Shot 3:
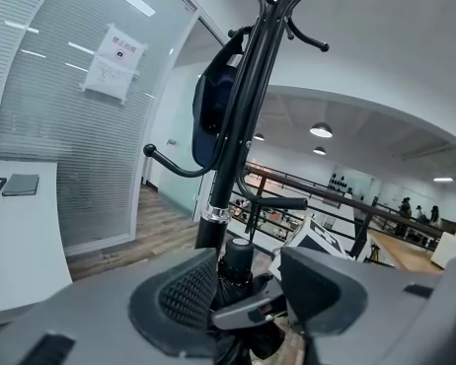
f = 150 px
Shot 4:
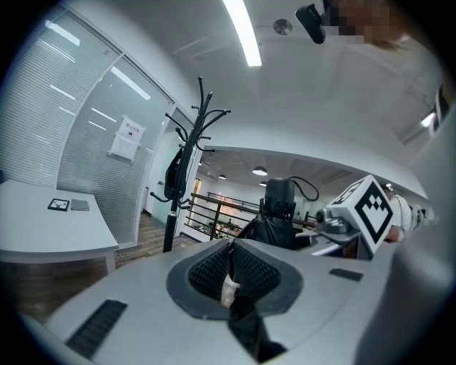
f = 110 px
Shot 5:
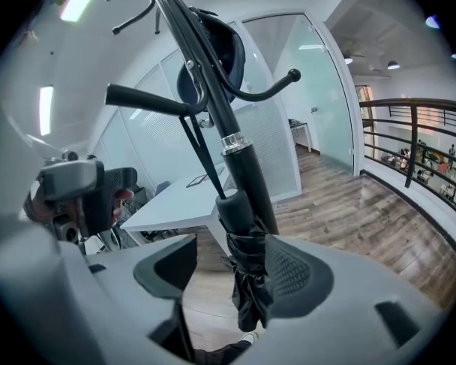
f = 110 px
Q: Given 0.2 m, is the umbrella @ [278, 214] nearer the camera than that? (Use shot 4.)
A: Yes
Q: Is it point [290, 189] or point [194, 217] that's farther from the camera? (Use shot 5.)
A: Point [290, 189]
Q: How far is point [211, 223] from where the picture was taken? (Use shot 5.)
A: 0.47 m
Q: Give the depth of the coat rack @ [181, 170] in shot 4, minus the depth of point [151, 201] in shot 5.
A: -0.56 m
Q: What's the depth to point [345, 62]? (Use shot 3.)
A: 1.12 m
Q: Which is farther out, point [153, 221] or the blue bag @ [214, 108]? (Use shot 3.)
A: Point [153, 221]
